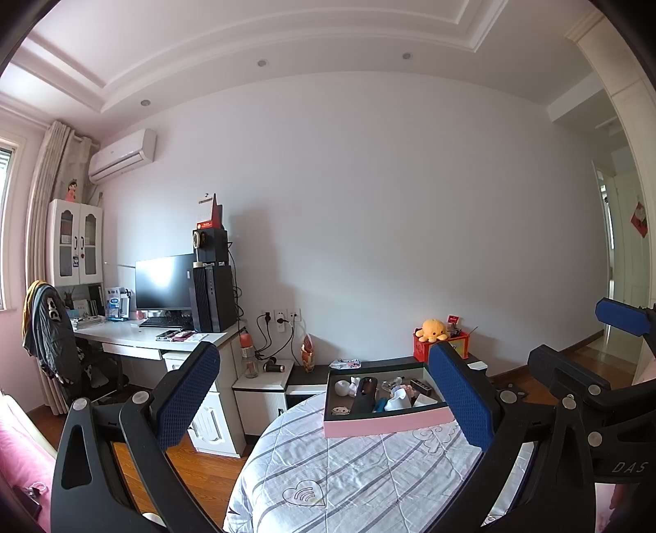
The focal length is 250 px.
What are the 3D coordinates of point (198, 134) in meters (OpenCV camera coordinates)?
(-0.976, -1.072, 1.618)

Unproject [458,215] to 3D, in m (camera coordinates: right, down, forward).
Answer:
(0.955, -0.377, 1.552)

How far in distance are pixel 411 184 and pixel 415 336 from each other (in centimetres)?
100.8

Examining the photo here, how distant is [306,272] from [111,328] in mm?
1499

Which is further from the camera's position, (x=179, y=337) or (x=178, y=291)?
(x=178, y=291)

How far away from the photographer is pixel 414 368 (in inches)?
25.73

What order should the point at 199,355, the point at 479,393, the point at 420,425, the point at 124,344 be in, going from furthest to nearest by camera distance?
the point at 124,344
the point at 420,425
the point at 199,355
the point at 479,393

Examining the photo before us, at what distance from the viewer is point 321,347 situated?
5.199ft

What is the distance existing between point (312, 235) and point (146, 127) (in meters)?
1.91

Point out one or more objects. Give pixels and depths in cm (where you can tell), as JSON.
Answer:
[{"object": "orange plush octopus", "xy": [435, 330], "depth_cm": 135.8}, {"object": "white desk", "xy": [140, 334], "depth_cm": 120.8}, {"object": "low dark shelf", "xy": [394, 362]}, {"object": "chair", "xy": [58, 328]}, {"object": "black cylinder", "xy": [364, 395], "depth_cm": 52.4}, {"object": "striped quilt", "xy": [353, 480], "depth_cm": 30.7}]

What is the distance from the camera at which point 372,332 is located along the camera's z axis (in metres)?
1.57

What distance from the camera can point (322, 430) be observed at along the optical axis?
0.47 metres

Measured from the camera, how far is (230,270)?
59.16 inches

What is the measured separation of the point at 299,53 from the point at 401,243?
156.3cm

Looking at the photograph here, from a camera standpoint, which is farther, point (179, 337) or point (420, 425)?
point (179, 337)

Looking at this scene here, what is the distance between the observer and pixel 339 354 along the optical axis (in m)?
1.58

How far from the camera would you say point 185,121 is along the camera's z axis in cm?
162.2

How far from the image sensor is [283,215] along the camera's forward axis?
1.59 m
